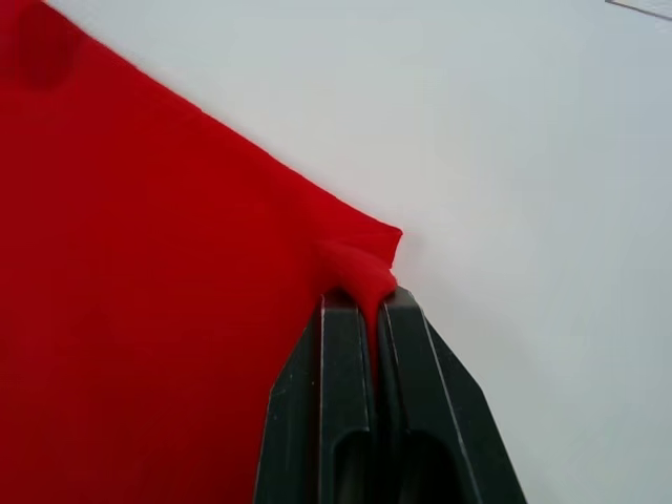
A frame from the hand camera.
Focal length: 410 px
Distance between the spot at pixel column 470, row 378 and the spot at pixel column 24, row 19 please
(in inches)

8.6 inches

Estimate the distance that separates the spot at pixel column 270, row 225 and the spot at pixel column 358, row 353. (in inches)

2.4 inches

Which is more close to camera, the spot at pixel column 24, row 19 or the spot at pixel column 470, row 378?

The spot at pixel column 470, row 378

